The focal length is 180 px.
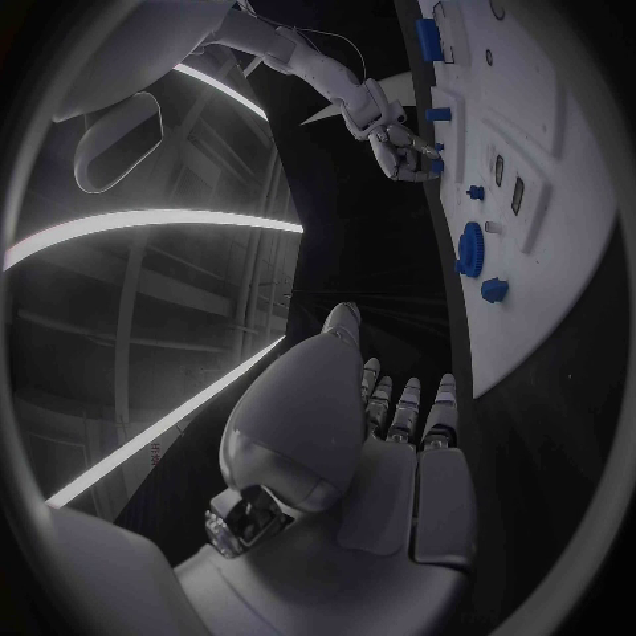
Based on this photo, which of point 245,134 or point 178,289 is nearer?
point 178,289

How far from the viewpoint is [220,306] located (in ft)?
6.61

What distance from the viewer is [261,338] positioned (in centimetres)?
242.0

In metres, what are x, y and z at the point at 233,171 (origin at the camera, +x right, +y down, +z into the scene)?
(-1.382, -1.883, 2.340)

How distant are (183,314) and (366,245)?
218.0cm

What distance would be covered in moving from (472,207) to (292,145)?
1534 millimetres

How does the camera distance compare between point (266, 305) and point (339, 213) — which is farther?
point (266, 305)

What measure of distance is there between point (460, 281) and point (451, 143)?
182mm

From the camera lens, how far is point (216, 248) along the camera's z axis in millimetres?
2172

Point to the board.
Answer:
(562, 278)

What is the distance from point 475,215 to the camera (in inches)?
6.33

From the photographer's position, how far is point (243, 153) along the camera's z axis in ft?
8.04

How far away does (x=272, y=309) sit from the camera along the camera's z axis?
2.51 metres

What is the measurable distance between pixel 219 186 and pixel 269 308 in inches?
67.61

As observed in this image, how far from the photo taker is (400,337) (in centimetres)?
93.2

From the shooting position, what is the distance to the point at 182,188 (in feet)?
5.81

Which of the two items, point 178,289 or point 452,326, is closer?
point 452,326

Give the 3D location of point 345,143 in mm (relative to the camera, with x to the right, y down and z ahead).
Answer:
(177, -1024, 1085)
